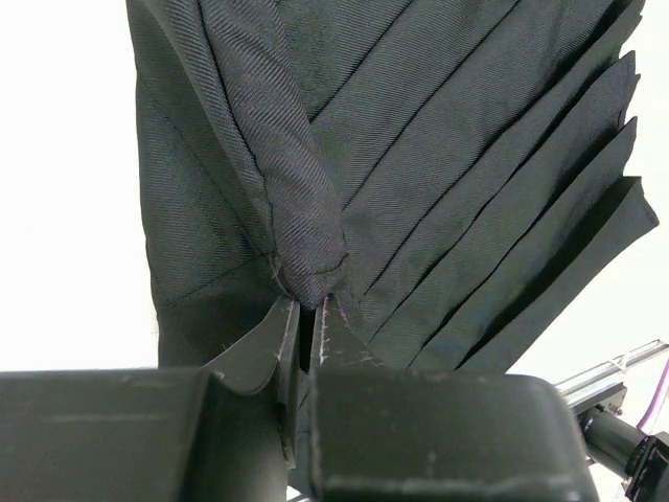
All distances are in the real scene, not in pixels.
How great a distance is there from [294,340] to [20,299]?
0.128m

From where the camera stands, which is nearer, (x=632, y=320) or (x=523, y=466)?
(x=523, y=466)

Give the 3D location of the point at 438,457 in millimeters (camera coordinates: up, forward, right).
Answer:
(-15, 31, 8)

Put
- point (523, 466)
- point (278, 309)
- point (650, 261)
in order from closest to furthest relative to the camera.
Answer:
point (523, 466) → point (278, 309) → point (650, 261)

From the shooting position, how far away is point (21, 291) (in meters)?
0.162

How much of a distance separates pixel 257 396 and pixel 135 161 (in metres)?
0.143

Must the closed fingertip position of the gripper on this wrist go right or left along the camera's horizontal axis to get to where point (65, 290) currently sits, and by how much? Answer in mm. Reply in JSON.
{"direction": "left", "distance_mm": 104}

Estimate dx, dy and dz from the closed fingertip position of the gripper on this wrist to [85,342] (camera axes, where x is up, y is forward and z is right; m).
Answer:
(-0.022, 0.031, -0.102)

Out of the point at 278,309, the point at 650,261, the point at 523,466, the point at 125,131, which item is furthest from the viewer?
the point at 650,261

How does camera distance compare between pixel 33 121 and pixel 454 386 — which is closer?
pixel 454 386

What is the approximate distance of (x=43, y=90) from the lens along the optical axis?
147mm

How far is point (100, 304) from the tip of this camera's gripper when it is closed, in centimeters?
9.9

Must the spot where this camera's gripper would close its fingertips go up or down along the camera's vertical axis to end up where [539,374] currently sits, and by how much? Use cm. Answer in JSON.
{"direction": "down", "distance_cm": 11.3}

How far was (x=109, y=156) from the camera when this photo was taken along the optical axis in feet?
0.539

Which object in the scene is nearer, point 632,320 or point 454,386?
point 454,386

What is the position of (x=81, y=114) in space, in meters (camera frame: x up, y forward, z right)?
(0.054, 0.155, -0.094)

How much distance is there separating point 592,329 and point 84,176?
531 mm

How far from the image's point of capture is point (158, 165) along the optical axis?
0.156 m

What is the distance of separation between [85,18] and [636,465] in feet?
1.996

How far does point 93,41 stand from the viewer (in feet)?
0.494

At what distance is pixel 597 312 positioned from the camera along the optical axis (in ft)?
1.548

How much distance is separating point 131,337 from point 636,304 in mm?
600

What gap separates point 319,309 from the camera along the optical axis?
124mm

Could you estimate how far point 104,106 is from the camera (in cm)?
15.8

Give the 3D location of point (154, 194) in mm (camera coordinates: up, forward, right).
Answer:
(24, 160, -68)

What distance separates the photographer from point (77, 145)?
158 mm

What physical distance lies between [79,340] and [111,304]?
0.020 m
